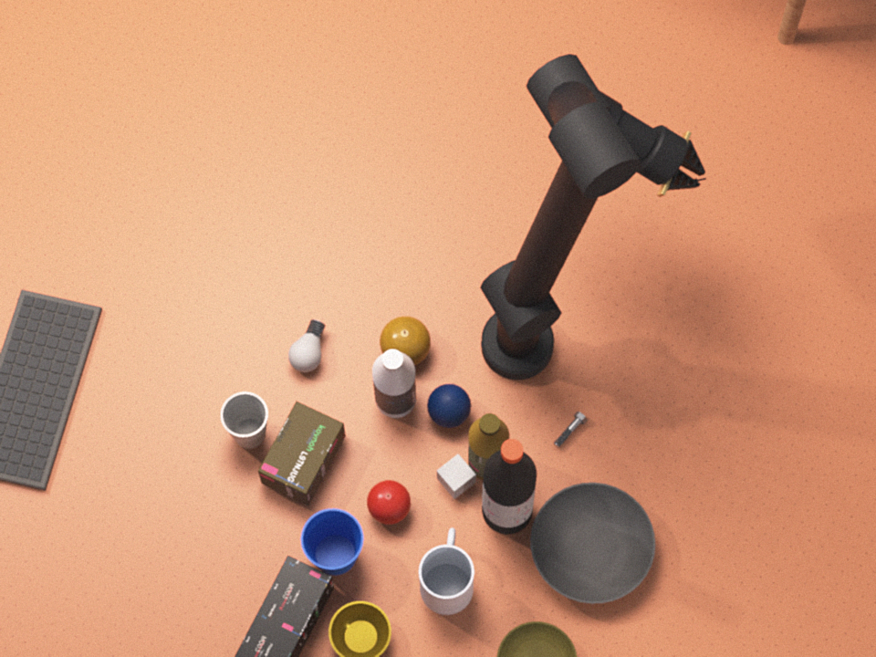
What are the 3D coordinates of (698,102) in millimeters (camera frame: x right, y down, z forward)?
(419, -363, 3482)

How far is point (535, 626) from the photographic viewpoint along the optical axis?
3.161m

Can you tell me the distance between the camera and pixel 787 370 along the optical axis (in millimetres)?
3319

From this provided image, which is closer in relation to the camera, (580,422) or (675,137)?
(675,137)

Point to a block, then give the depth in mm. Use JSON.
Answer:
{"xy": [456, 476], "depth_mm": 3219}

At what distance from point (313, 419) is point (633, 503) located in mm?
492

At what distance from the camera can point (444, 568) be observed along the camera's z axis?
3208 millimetres

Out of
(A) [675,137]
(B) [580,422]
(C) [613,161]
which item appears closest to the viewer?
(C) [613,161]

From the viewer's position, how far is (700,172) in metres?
3.090

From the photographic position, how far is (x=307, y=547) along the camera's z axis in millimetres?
3167

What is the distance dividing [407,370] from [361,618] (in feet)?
1.212

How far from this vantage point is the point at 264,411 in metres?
3.228

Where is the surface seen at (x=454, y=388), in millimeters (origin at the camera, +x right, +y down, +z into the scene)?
(25, 90, 3250)

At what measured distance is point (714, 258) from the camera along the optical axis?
3385 millimetres

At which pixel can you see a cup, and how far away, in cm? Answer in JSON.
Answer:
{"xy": [245, 419], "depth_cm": 329.2}

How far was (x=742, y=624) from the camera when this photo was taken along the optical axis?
318.0 centimetres

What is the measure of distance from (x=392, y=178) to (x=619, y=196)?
35.9 centimetres

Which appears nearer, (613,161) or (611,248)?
(613,161)

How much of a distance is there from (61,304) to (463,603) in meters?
0.781
